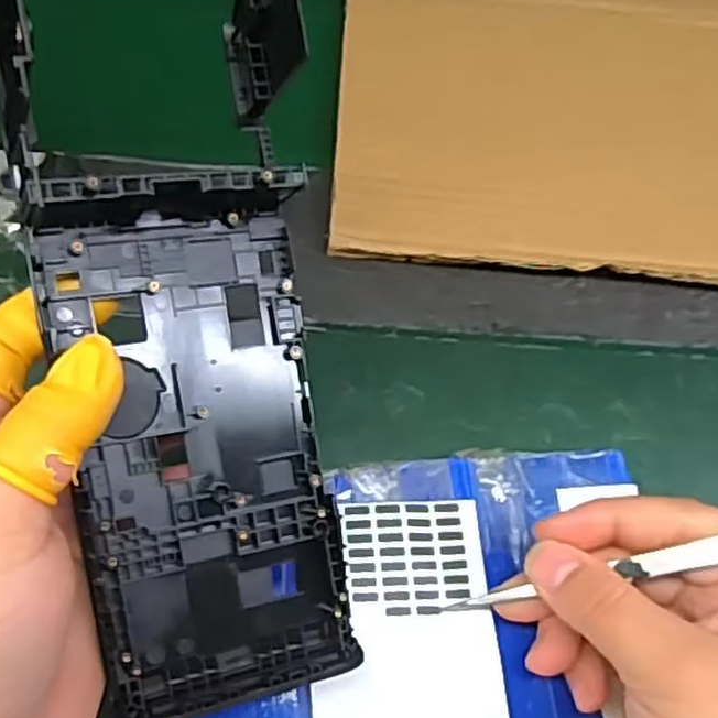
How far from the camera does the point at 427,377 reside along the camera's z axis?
0.317 m

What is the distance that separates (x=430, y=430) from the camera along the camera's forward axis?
306 millimetres

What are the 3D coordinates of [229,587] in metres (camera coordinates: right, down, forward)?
(-0.038, 0.067, 0.213)

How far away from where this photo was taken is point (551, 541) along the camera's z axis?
0.812 feet

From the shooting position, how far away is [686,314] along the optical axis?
347 mm

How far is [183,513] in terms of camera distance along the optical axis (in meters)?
0.207

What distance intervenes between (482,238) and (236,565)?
18.4 centimetres

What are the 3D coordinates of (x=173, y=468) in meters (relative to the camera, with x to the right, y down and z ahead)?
(-0.053, 0.031, 0.208)

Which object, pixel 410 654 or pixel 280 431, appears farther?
pixel 410 654

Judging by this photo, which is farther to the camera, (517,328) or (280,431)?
(517,328)

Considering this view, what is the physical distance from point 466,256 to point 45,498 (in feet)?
0.711

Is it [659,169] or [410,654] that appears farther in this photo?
[659,169]

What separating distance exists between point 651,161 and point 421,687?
0.832 feet

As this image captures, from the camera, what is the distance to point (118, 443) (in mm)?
201

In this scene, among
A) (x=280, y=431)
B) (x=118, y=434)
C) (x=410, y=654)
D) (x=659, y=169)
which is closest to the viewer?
(x=118, y=434)

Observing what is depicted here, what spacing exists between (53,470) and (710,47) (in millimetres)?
381

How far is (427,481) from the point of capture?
28.5 centimetres

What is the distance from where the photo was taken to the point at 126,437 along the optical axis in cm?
20.3

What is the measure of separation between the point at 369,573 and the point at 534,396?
0.337 feet

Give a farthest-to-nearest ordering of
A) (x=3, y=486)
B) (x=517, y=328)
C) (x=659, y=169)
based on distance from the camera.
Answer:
(x=659, y=169) → (x=517, y=328) → (x=3, y=486)

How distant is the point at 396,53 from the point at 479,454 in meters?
0.203

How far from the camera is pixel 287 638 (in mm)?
221

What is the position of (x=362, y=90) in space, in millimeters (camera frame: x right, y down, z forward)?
(-2, -118, 373)
